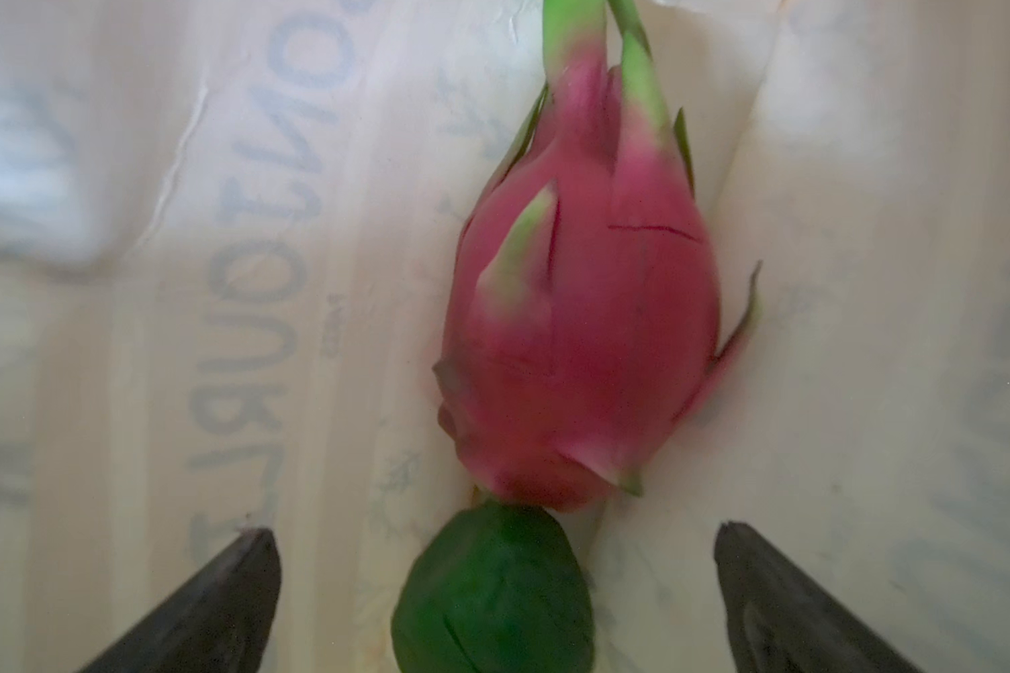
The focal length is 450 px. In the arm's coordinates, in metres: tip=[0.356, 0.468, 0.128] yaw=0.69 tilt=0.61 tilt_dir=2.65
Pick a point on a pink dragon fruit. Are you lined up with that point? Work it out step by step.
Pink dragon fruit: at (581, 359)
Where the gripper would land if lowered straight down: (524, 495)
Gap right in the image ≈ 0.017 m
Gap up in the image ≈ 0.036 m
Image right, in the arm's axes = (cos(yaw), sin(yaw)) = (cos(0.69), sin(0.69)) = (0.771, 0.637)
Image up, in the arm's axes = (-sin(yaw), cos(yaw)) = (-0.637, 0.771)
Move = gap right × image right + gap up × image up = 0.017 × (0.771, 0.637) + 0.036 × (-0.637, 0.771) = (-0.010, 0.039) m
Target = tip + move = (0.356, 0.468) + (-0.010, 0.039) = (0.346, 0.507) m
Length of the move = √((-0.010)² + 0.039²) = 0.040 m
Lined up (within 0.02 m)? 0.040 ≥ 0.02, so no
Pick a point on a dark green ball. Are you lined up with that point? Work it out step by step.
Dark green ball: at (491, 620)
Where the gripper would land if lowered straight down: (524, 495)
Gap right in the image ≈ -0.011 m
Gap up in the image ≈ -0.035 m
Image right, in the arm's axes = (cos(yaw), sin(yaw)) = (cos(0.69), sin(0.69)) = (0.771, 0.637)
Image up, in the arm's axes = (-sin(yaw), cos(yaw)) = (-0.637, 0.771)
Move = gap right × image right + gap up × image up = -0.011 × (0.771, 0.637) + (-0.035) × (-0.637, 0.771) = (0.014, -0.034) m
Target = tip + move = (0.356, 0.468) + (0.014, -0.034) = (0.370, 0.434) m
Length of the move = √(0.014² + (-0.034)²) = 0.037 m
Lined up (within 0.02 m)? 0.037 ≥ 0.02, so no
